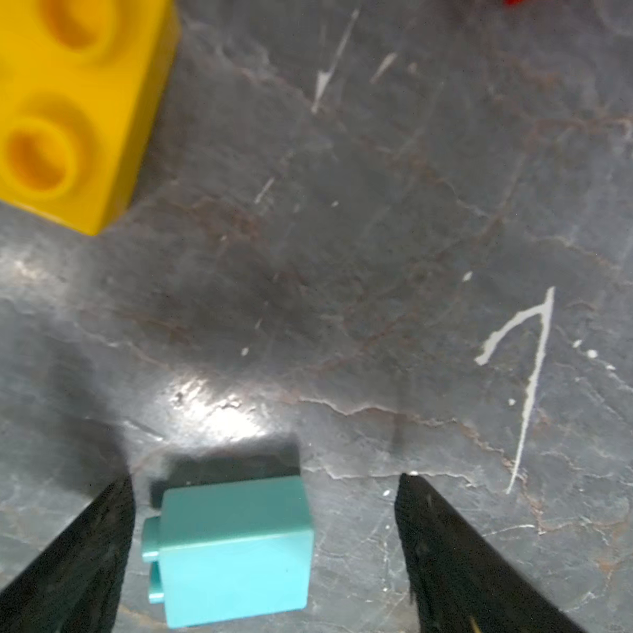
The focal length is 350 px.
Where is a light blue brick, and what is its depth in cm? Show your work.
Pixel: (232, 547)
Edge pixels: (148, 562), (313, 539)
Size in pixels = √((313 - 148)² + (562 - 539)²) = 167 px
Physical size ≈ 4.1 cm
Distance from the camera = focal length · physical size / size in pixels = 350 · 4.1 / 167 = 8.6 cm
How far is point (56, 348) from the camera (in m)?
0.08
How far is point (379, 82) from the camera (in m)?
0.07
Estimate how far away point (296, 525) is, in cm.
8.7
